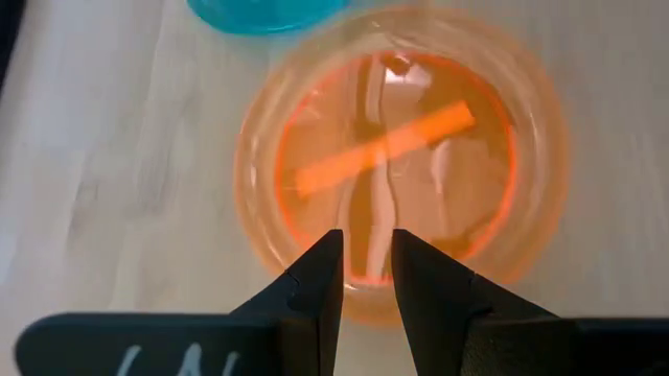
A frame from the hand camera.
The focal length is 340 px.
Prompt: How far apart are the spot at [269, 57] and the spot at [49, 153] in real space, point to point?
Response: 7.3 inches

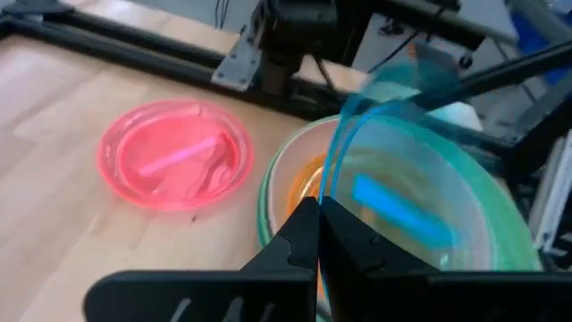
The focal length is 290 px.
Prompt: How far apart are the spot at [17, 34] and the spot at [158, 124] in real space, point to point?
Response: 10.6 inches

